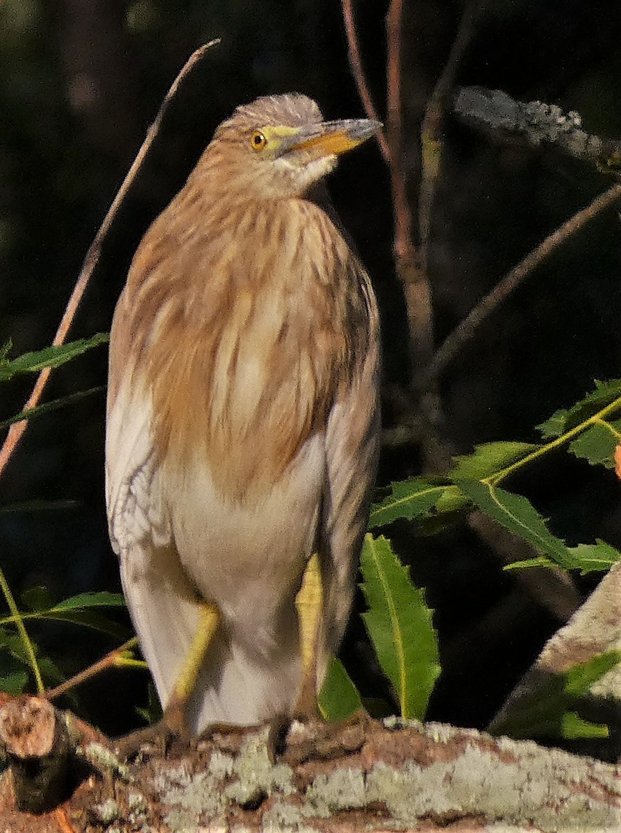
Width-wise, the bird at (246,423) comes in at 13.6 centimeters.
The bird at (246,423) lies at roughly 93.9 centimeters from the camera.
